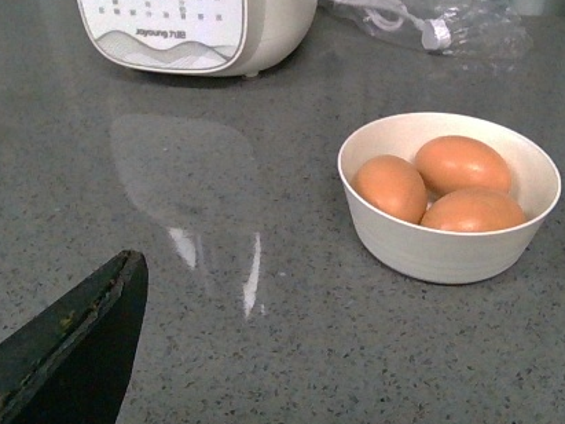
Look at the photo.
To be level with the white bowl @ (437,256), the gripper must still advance 4.9 inches.
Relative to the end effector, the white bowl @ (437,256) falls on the right.
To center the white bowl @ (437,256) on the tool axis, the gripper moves 2.0 inches right and 4.3 inches down.
